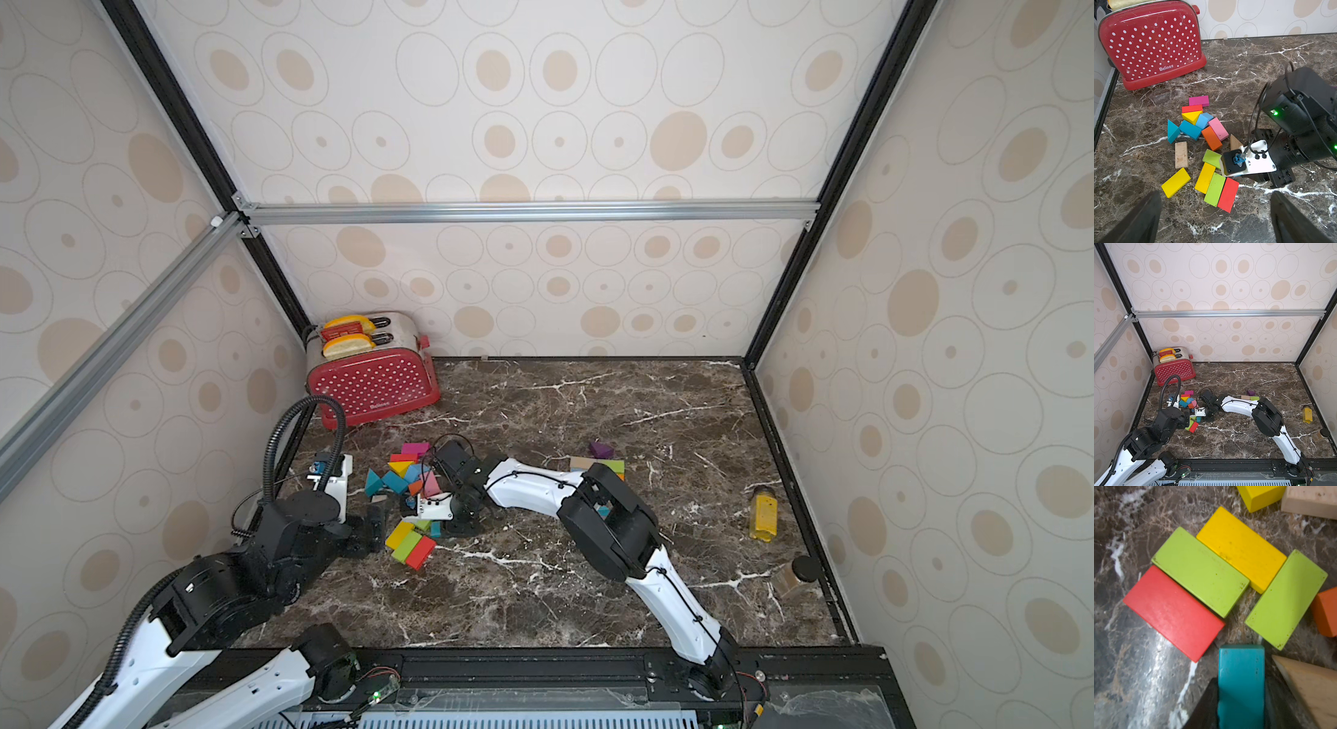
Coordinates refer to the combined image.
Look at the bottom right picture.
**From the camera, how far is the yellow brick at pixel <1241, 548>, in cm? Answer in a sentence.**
The yellow brick at pixel <1241, 548> sits 9.2 cm from the camera.

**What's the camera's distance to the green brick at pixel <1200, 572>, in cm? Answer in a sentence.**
The z-distance from the camera to the green brick at pixel <1200, 572> is 9.4 cm.

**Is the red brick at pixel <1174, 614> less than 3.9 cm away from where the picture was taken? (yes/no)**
No

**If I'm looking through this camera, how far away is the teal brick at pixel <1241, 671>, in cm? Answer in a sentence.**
The camera is separated from the teal brick at pixel <1241, 671> by 8.2 cm.

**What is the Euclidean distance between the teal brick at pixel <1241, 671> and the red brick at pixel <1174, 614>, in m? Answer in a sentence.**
In the real scene, the teal brick at pixel <1241, 671> and the red brick at pixel <1174, 614> are separated by 0.054 m, point to point.

